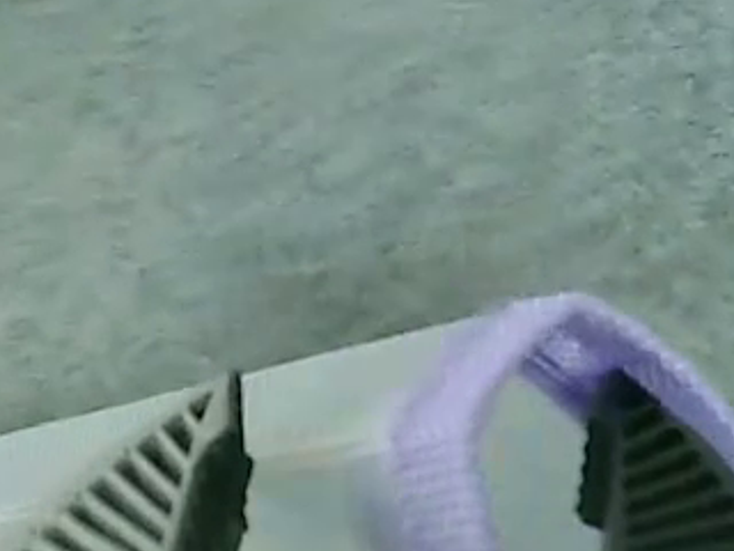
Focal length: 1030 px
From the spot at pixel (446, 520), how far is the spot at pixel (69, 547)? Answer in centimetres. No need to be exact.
4
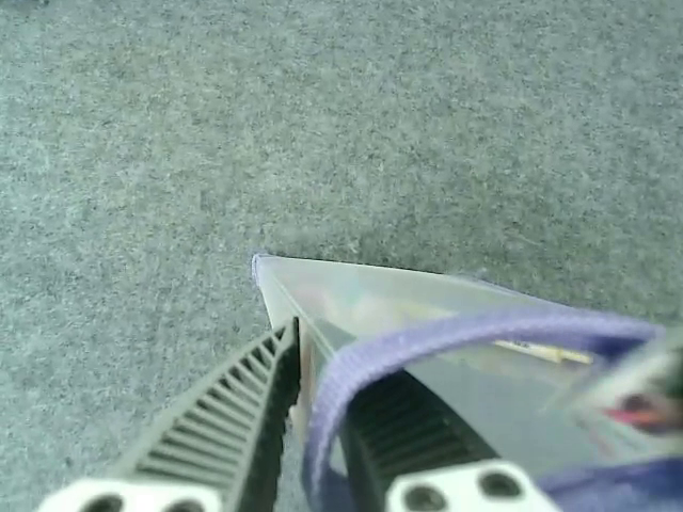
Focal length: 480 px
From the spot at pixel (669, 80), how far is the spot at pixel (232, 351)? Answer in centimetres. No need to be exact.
37
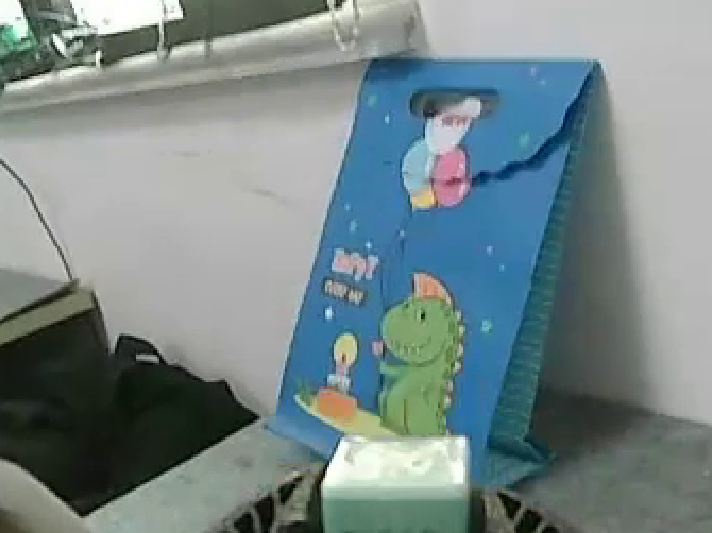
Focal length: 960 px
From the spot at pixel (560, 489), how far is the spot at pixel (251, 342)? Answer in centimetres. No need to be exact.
47
